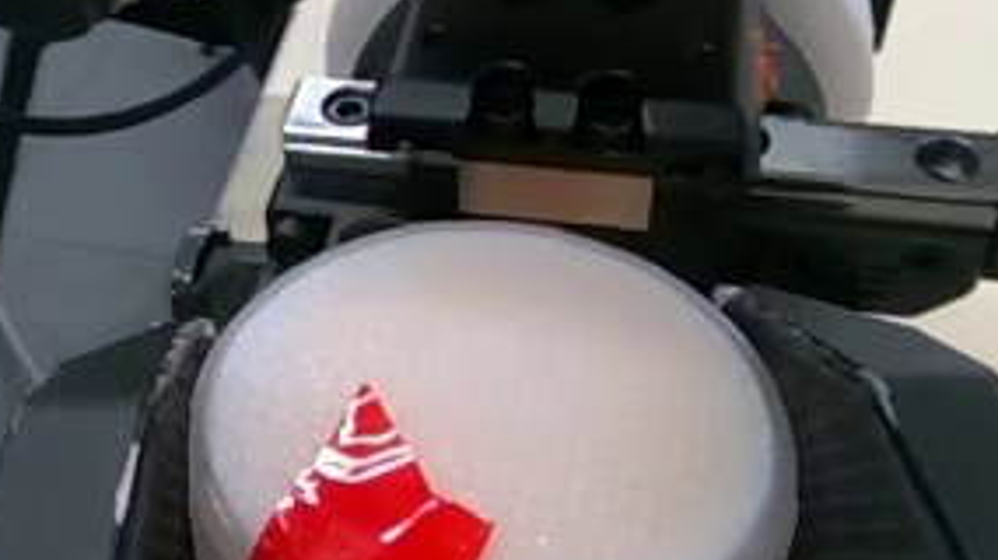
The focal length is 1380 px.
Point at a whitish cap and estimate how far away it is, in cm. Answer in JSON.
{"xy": [477, 474], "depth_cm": 8.2}
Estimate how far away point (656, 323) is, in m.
0.087
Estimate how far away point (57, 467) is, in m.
0.070
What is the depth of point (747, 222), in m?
0.129
